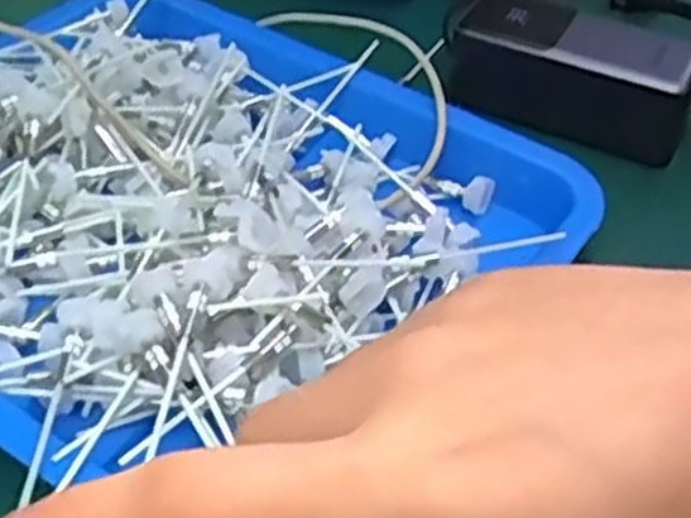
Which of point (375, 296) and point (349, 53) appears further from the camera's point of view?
point (349, 53)

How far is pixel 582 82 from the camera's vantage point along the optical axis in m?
0.477

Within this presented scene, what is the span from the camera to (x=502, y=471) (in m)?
0.150

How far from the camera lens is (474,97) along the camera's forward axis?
0.527 meters

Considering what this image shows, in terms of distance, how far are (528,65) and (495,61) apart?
1.9 centimetres

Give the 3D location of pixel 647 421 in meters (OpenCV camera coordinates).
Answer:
(0.049, 0.026, 0.148)

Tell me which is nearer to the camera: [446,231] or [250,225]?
[250,225]

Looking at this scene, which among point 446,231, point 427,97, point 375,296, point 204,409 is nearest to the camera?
point 204,409

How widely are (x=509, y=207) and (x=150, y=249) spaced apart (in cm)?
17.8

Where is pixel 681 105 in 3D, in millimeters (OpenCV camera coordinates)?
(172, -79, 464)

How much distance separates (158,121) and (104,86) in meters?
0.031

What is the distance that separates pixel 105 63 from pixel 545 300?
1.141 feet

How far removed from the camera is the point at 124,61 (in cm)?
47.9

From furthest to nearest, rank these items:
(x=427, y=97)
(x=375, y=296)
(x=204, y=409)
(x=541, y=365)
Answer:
1. (x=427, y=97)
2. (x=375, y=296)
3. (x=204, y=409)
4. (x=541, y=365)

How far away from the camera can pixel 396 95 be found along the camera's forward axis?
0.486m

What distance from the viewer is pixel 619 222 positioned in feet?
1.535

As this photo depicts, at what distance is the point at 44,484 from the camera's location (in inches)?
12.89

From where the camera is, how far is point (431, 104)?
0.472 metres

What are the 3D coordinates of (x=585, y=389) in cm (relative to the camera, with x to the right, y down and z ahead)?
(4.0, 2.2, 15.5)

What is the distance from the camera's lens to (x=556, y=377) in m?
0.158

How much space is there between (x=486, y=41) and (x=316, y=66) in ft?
0.303

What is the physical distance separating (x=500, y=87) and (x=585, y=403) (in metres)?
0.377

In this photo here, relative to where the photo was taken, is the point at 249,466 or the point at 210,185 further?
the point at 210,185
